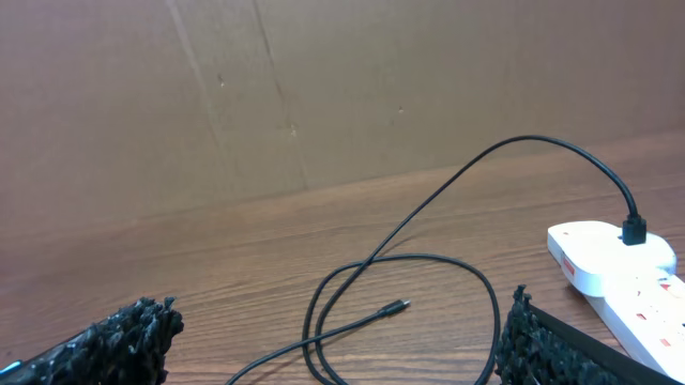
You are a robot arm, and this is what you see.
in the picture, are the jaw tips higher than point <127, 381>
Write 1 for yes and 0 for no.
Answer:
1
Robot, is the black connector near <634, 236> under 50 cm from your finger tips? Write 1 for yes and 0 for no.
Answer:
1
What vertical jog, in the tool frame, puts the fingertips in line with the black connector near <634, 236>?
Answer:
down by 6.9 cm
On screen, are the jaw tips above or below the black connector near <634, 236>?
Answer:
below
